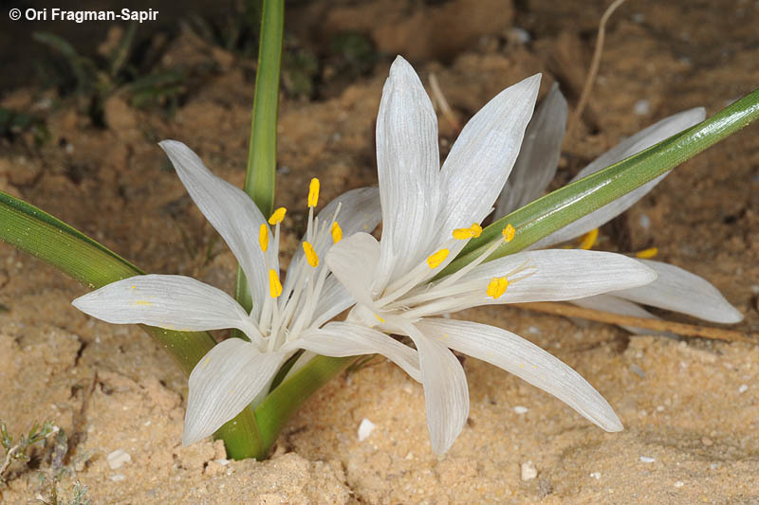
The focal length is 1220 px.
camera distance: the dead stick near (x=640, y=322) less than point (x=640, y=225)?
Answer:
yes
Guess how far the flower petal near (x=407, y=170) is from the lens.
Answer:
142 mm
Could you check if point (x=434, y=34) is closer to the camera than 500 mm?
Answer:
yes
Compute the depth of the white flower near (x=443, y=233) in camera coordinates.
Answer:
145 mm
